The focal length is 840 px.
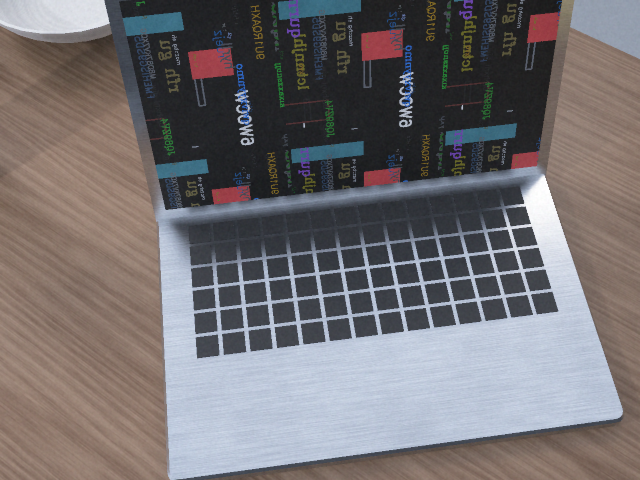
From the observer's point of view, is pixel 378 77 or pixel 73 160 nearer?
pixel 378 77

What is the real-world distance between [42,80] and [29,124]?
50 millimetres

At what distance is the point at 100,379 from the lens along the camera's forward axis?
1.974 ft

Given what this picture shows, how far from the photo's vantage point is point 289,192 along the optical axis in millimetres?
655

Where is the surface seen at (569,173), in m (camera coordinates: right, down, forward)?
(0.205, -0.055, 0.690)

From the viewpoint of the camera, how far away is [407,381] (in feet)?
1.923

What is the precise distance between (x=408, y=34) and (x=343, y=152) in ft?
0.343

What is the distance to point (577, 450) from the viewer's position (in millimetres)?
572

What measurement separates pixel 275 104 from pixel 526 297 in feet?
0.757

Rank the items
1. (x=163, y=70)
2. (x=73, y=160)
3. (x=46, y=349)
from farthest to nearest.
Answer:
(x=73, y=160), (x=46, y=349), (x=163, y=70)

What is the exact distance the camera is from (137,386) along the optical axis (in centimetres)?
59.9

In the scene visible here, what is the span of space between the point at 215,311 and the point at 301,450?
0.397ft

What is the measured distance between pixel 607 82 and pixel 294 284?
1.119 feet

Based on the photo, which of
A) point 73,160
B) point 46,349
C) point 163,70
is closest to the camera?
point 163,70

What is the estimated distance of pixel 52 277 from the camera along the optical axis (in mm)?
645

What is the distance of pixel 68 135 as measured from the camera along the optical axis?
71.5cm

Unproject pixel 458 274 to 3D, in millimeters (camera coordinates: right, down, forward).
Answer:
(103, 26, 628)

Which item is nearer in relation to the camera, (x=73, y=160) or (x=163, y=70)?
(x=163, y=70)

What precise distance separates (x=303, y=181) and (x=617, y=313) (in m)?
0.255

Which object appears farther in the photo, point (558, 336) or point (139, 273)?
point (139, 273)

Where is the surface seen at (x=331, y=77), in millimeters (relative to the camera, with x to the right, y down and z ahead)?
(8, -114, 592)

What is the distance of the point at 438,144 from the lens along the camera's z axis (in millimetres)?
642

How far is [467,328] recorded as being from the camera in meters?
0.607
